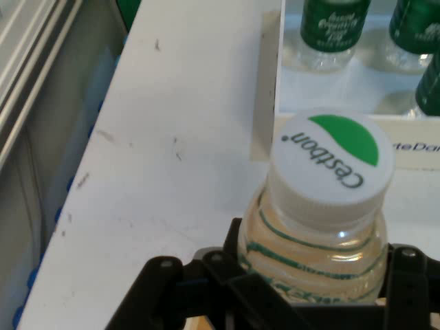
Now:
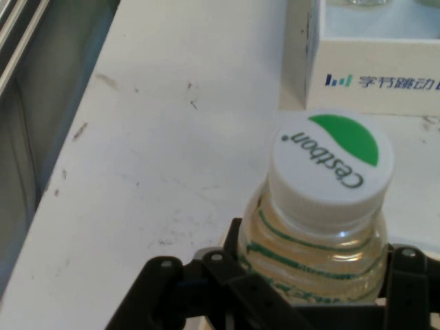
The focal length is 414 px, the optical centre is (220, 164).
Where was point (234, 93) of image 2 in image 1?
[213, 146]
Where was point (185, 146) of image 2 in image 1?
[172, 193]
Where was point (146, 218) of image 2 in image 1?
[138, 255]
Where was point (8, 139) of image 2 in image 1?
[17, 175]
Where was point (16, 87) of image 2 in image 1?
[24, 129]
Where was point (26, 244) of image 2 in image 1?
[38, 278]
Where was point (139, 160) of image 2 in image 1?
[132, 205]
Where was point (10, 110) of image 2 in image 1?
[19, 149]
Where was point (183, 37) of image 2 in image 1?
[170, 97]
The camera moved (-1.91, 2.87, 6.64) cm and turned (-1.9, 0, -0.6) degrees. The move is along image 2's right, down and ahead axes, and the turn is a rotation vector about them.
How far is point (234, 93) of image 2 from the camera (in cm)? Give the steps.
Same point in image 1: (213, 146)
Lens distortion: small
With the camera's turn undone = (213, 146) rotated by (1.9, 0, 0.6) degrees = (213, 132)
Parallax in y = 132 − 93 = 39 px
Pixels from centre = 132 − 164 = -32 px
Depth = (focal length × move down − pixels from centre × move ahead) ÷ parallax = (414 × 2.87 − (-32) × 6.64) ÷ 39 = (1188.18 − (-212.48)) ÷ 39 = 1400.66 ÷ 39 = 35.9 cm
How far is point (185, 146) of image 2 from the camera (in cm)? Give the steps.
Same point in image 1: (172, 193)
Lens distortion: small
With the camera's turn undone = (172, 193) rotated by (1.9, 0, 0.6) degrees = (172, 179)
Parallax in y = 179 − 146 = 33 px
Pixels from centre = 179 − 164 = 15 px
Depth = (focal length × move down − pixels from centre × move ahead) ÷ parallax = (414 × 2.87 − 15 × 6.64) ÷ 33 = (1188.18 − 99.6) ÷ 33 = 1088.58 ÷ 33 = 33.0 cm
